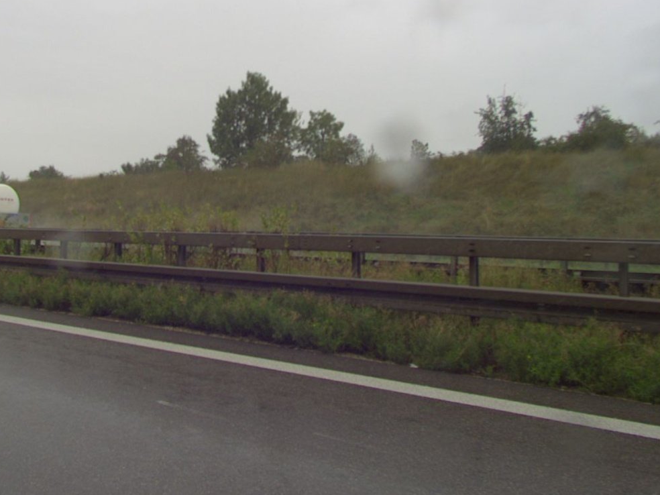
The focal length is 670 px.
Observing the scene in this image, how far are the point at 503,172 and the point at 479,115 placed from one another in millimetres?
31890

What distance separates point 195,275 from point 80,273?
238 centimetres

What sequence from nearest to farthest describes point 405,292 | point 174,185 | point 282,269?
point 405,292, point 282,269, point 174,185

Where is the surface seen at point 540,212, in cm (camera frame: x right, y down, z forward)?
(907, -155, 3194)

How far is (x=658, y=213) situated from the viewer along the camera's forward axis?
29.6 meters

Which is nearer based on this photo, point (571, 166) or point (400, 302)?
point (400, 302)

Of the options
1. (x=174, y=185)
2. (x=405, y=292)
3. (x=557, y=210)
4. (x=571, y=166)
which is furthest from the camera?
(x=174, y=185)

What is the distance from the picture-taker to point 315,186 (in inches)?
1654

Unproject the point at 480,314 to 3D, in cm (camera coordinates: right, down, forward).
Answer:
(139, 61, 684)

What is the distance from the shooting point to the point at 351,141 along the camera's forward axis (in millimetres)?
45699

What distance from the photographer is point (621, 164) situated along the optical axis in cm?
3501

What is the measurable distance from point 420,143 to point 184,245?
35646 mm

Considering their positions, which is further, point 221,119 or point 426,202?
point 221,119

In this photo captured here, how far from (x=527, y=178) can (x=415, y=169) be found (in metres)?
6.92

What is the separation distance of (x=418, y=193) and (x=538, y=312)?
3102 cm

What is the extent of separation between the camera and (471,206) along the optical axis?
1355 inches

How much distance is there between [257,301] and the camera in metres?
7.77

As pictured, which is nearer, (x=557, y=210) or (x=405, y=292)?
(x=405, y=292)

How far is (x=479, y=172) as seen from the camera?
3830 cm

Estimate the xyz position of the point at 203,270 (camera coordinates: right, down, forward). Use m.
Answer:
(-1.97, 0.36, 10.36)

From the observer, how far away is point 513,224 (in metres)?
31.2

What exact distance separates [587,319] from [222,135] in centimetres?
5951

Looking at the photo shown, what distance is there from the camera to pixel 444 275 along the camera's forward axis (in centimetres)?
830
